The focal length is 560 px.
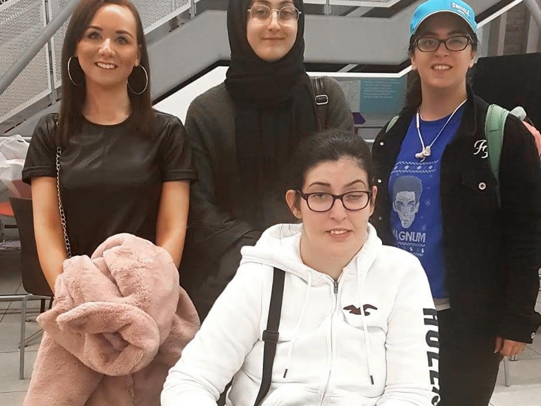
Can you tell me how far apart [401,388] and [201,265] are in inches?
23.9

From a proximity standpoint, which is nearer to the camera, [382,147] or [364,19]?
[382,147]

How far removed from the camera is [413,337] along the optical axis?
120 cm

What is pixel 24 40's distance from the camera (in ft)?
11.7

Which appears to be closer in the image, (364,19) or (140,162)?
(140,162)

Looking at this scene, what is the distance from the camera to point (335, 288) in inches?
49.4

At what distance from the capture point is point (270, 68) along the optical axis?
1434 mm

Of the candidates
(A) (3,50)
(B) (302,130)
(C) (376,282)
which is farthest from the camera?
(A) (3,50)

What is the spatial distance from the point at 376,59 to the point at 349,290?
9.96 feet

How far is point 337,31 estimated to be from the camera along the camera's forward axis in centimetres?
385

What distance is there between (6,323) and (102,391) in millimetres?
2744

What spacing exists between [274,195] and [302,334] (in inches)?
16.0

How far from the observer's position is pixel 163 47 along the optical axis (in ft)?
12.2

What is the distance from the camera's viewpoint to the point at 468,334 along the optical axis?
140 cm

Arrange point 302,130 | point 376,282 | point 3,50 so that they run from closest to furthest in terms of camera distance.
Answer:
1. point 376,282
2. point 302,130
3. point 3,50

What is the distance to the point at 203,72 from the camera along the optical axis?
12.8ft

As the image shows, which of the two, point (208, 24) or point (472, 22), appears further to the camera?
point (208, 24)

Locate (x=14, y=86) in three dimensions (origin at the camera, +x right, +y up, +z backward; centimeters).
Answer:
(-162, 74, -360)

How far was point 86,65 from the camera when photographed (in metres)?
1.41

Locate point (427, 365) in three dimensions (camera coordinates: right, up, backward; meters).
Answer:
(0.34, -0.35, -1.19)

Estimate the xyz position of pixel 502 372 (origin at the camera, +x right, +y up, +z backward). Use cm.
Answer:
(129, -94, -305)

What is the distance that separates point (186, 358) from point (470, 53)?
3.24 feet

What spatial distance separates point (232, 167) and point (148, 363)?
21.2 inches
